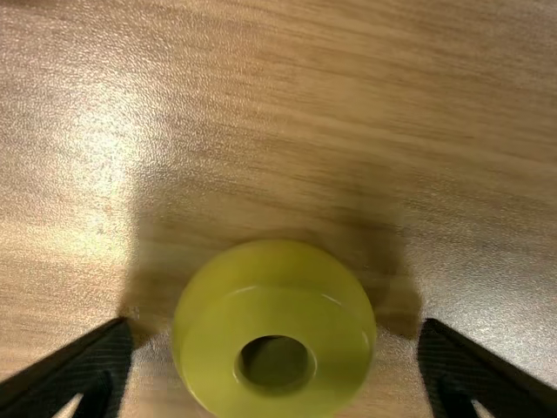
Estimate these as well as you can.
[INFO] the surface at 324,232 depth (from camera): 0.086 m
[INFO] range to the surface at 122,286: 0.090 m
[INFO] the surface at 157,341 range from camera: 0.095 m
